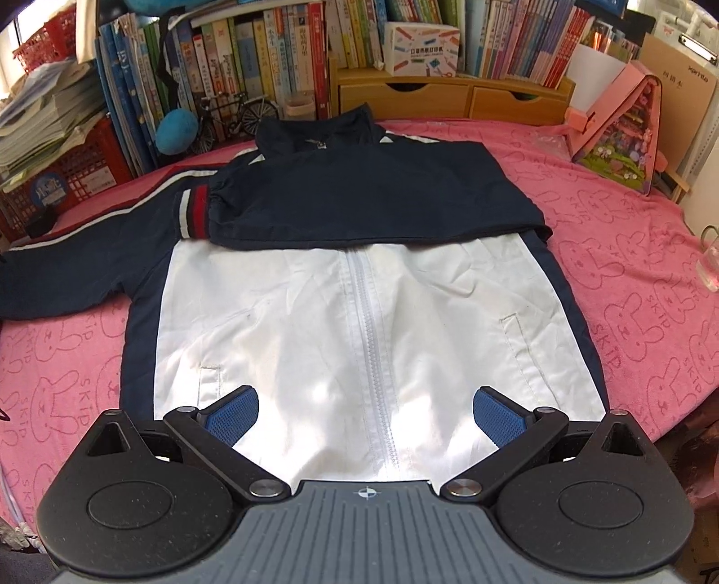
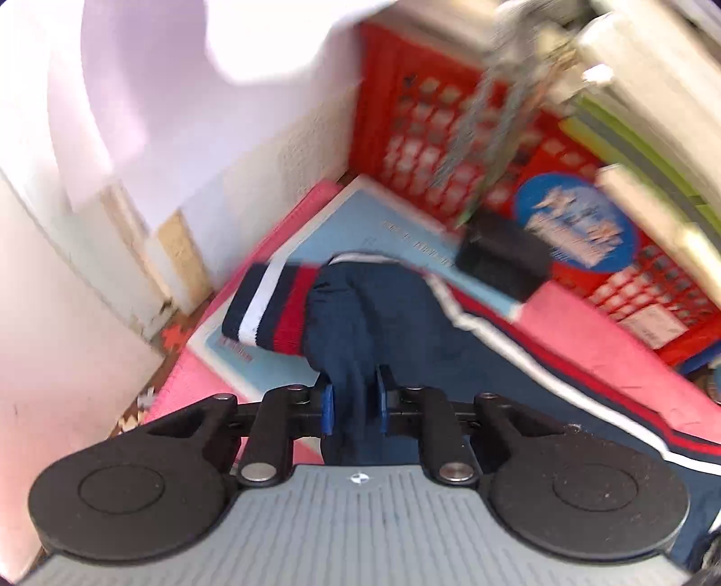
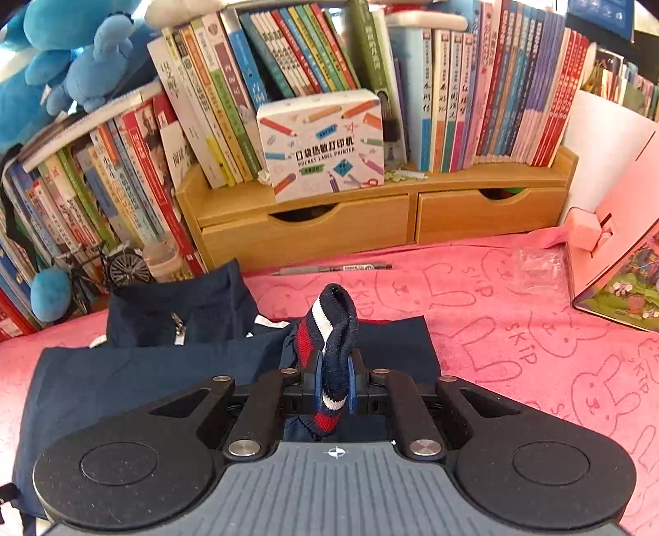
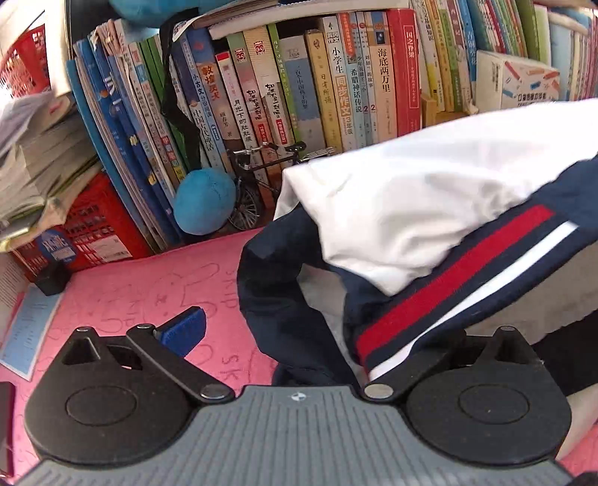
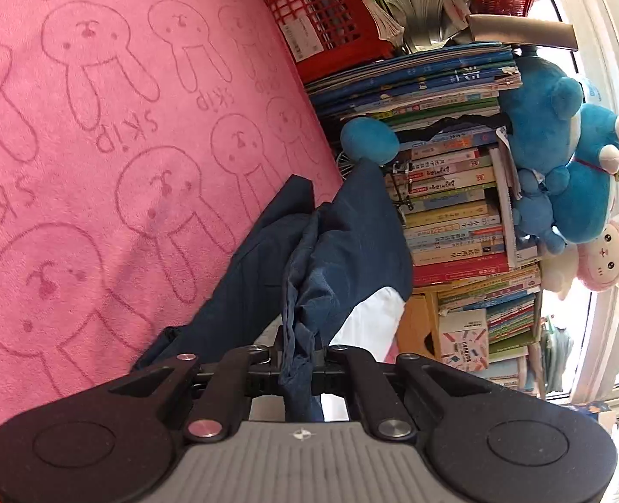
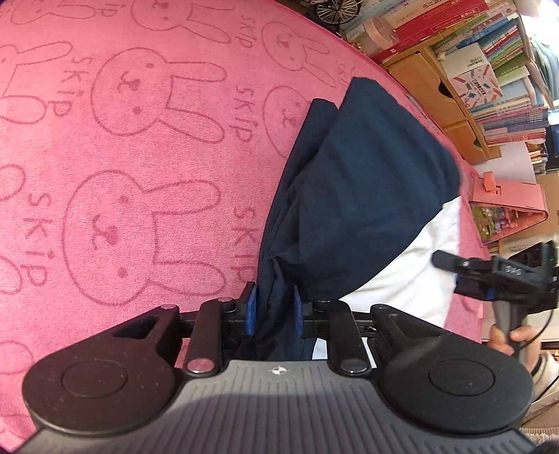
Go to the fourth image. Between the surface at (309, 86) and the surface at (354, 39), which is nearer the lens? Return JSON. {"answer": "surface at (354, 39)"}
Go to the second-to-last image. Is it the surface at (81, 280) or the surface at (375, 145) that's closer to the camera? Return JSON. {"answer": "surface at (81, 280)"}
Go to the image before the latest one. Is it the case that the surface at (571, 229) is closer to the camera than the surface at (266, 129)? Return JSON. {"answer": false}
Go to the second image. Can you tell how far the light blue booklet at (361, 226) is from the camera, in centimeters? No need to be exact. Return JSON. {"answer_cm": 25}
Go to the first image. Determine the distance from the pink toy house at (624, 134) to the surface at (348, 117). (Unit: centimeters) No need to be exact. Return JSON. {"answer_cm": 49}
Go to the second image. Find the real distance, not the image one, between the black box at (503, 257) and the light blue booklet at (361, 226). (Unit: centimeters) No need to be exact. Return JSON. {"answer_cm": 11}
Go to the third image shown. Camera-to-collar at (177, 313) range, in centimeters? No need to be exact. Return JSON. {"answer_cm": 32}
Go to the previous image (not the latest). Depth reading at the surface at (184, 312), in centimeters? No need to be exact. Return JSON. {"answer_cm": 20}
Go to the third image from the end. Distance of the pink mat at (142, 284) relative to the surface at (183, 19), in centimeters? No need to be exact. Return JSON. {"answer_cm": 31}
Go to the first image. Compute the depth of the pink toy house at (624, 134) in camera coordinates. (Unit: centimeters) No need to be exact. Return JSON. {"answer_cm": 40}
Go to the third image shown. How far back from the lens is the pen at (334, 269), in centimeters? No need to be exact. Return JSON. {"answer_cm": 35}
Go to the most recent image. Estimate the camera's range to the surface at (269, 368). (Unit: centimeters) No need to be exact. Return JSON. {"answer_cm": 6}
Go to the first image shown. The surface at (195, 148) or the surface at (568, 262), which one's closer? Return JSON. {"answer": "surface at (568, 262)"}
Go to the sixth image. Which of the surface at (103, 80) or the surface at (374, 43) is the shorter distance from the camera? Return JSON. {"answer": "surface at (103, 80)"}
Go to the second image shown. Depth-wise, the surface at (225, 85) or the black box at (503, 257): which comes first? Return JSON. {"answer": "surface at (225, 85)"}
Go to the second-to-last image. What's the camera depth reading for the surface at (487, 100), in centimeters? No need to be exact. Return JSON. {"answer_cm": 35}
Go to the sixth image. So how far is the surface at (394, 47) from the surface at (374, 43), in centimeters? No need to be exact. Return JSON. {"answer_cm": 4}
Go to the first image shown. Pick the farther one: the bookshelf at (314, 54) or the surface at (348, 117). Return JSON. {"answer": "surface at (348, 117)"}
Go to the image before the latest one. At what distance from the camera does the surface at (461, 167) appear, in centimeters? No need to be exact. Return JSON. {"answer_cm": 43}
